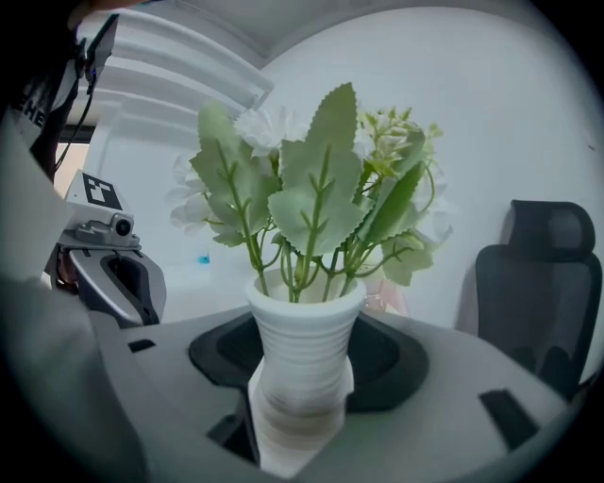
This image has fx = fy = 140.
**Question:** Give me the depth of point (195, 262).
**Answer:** 82.3 cm, roughly.

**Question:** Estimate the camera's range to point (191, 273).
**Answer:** 61.9 cm, roughly.

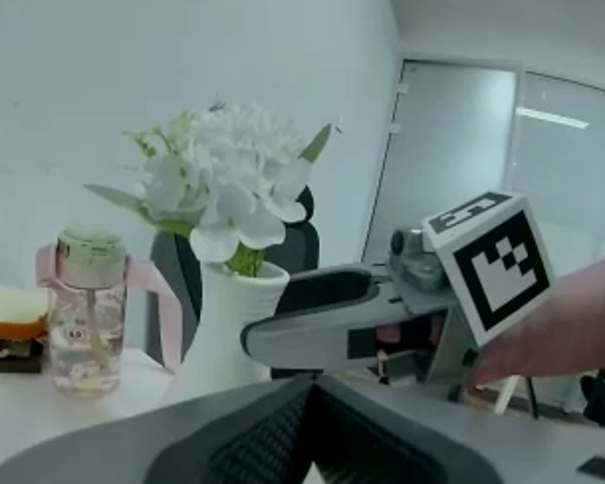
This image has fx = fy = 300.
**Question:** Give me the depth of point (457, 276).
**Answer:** 14.7 cm, roughly.

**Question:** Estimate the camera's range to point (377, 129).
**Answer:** 194.3 cm, roughly.

